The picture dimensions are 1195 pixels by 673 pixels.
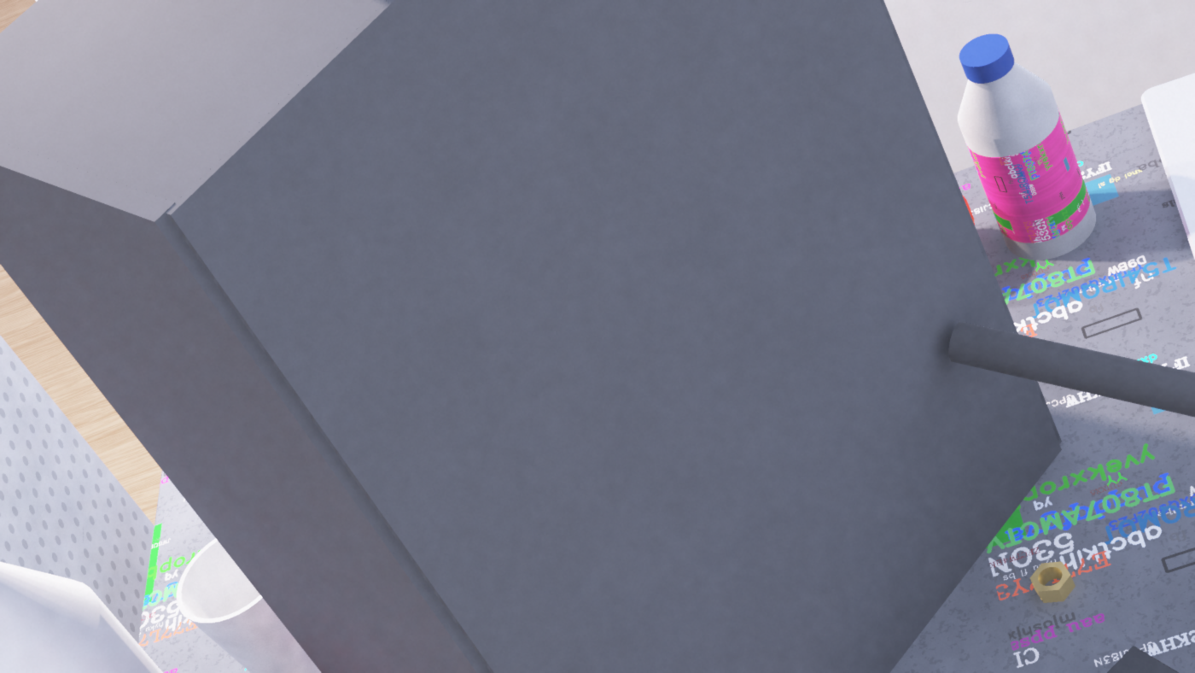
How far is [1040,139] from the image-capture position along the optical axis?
131.6cm

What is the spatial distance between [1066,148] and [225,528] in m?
0.563

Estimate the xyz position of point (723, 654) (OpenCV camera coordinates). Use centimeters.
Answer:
(6.2, 15.7, 109.2)

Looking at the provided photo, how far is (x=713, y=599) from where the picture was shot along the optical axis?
107.7 centimetres

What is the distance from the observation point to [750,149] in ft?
3.347

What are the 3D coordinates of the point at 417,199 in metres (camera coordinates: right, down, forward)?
(-0.072, -0.055, 0.892)

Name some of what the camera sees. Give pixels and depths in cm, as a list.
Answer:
- nut (1051, 574): 119.0 cm

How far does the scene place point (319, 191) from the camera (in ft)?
2.815

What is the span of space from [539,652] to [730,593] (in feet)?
0.408

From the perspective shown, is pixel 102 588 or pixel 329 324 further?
pixel 102 588

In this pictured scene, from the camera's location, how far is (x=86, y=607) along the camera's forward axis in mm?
1118

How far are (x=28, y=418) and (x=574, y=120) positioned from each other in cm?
71.4

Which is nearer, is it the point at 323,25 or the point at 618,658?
the point at 323,25

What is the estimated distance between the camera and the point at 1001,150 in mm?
1318

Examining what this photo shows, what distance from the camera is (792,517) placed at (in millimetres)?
1104

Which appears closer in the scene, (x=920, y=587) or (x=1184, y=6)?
(x=920, y=587)

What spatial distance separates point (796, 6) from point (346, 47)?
0.255 metres

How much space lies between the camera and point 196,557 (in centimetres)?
136.1
